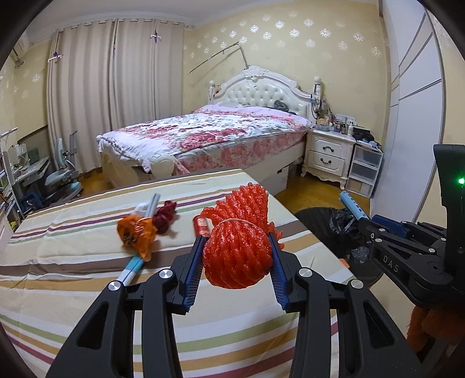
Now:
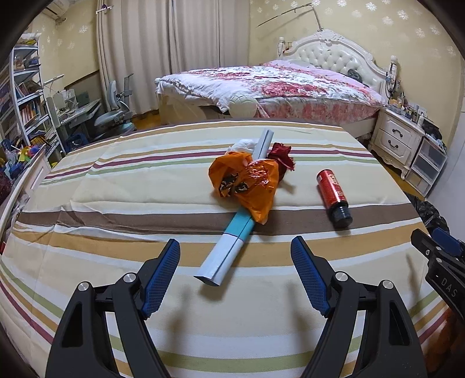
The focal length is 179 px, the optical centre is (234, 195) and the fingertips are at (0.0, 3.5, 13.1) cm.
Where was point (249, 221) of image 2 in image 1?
[140, 260]
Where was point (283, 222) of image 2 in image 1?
[164, 259]
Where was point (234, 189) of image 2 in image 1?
[130, 240]
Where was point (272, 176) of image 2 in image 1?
[146, 230]
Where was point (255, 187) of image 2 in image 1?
[139, 238]
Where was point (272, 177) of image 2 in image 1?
[146, 230]
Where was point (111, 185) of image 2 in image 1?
[62, 244]
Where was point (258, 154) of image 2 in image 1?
[148, 213]
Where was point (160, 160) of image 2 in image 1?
[93, 223]
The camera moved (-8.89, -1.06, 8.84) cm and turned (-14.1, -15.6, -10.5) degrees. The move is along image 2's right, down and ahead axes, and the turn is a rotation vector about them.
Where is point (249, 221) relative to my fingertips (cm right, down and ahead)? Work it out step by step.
Match in image 1: (140, 260)
Lens distortion: too large to triangulate
Depth by eye ~ 16.0 cm
Right of the camera = (x - centre x) * depth / focal length = (249 - 234) * 16.0 / 179 = 1.3 cm
Down from the camera = (y - centre y) * depth / focal length = (221 - 195) * 16.0 / 179 = 2.3 cm
Offset = (right, down, depth) - fingertips = (1.3, 2.3, 16.0) - (0.0, 3.5, 13.1) = (1.3, -1.2, 2.9) cm
Between the fingers? no
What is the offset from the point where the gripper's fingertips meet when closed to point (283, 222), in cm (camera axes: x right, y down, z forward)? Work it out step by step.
Match in image 1: (164, 259)
Lens distortion: too large to triangulate
Depth by eye ~ 16.8 cm
Right of the camera ~ 4.8 cm
Down from the camera ~ 2.7 cm
Offset = (right, down, depth) - fingertips = (4.8, 2.7, 16.8) - (0.0, 3.5, 13.1) = (4.8, -0.8, 3.7) cm
Between the fingers? no
